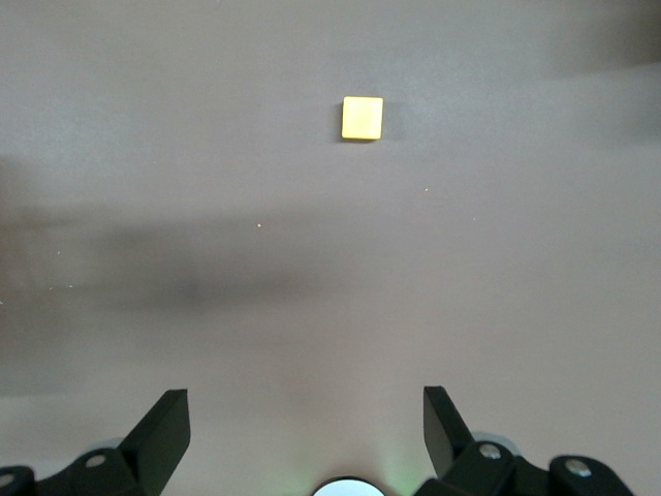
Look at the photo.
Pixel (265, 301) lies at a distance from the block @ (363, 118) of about 30 cm.
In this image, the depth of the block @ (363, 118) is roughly 51 cm.
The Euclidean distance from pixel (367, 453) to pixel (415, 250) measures 36 cm.
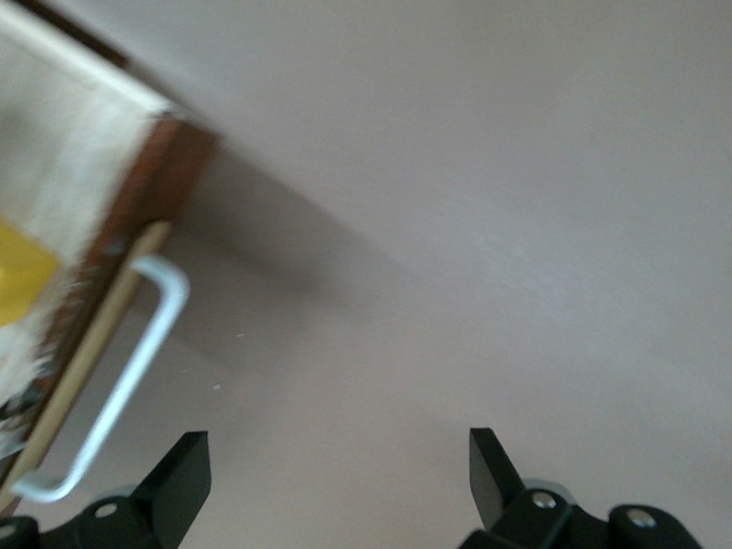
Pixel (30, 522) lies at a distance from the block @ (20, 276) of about 19 cm.
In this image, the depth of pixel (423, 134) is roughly 38 cm.
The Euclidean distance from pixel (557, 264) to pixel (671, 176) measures 12 cm.
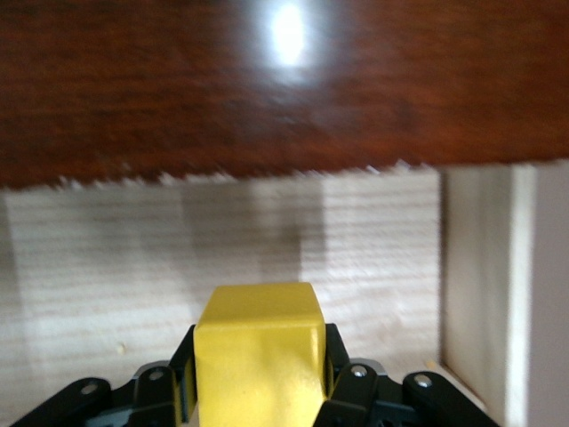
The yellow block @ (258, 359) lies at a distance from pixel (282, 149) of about 8 cm.
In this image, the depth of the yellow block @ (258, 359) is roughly 13 cm.
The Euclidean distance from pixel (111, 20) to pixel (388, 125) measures 8 cm.
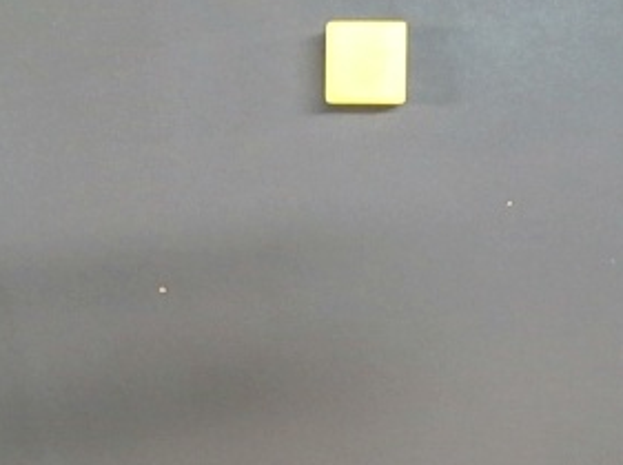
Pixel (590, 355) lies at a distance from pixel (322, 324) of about 19 cm.
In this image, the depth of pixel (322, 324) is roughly 60 cm.
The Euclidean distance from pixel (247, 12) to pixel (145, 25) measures 7 cm.
